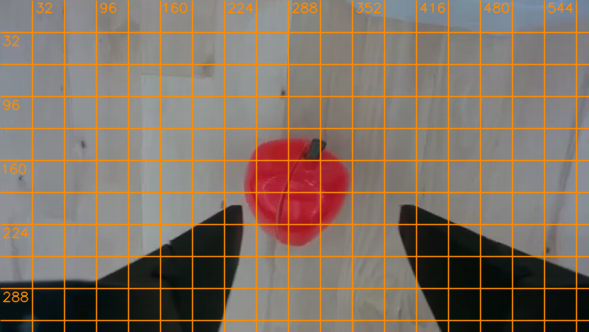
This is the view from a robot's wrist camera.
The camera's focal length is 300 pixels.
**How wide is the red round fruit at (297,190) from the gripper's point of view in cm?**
5.4 cm.

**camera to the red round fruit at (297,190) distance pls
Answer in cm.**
15.3 cm.

